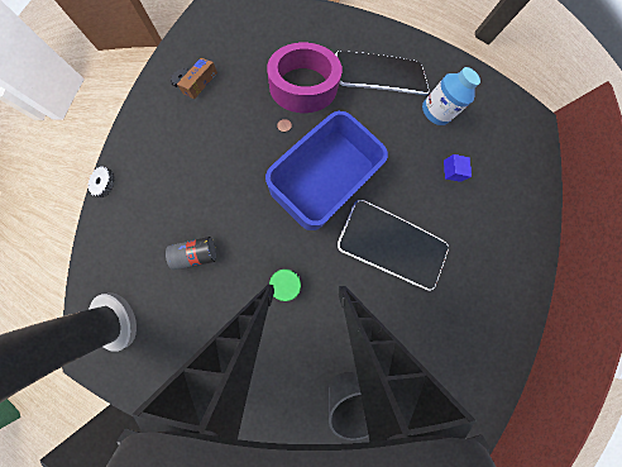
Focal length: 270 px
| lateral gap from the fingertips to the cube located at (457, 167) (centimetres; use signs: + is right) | +21.9 |
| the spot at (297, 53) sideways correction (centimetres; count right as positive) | -1.5 |
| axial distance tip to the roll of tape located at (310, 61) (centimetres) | 25.2 |
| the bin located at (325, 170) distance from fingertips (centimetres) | 23.5 |
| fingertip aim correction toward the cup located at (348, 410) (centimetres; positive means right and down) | (+5.7, +23.1) |
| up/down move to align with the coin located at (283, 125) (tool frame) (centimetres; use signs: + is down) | -14.8 |
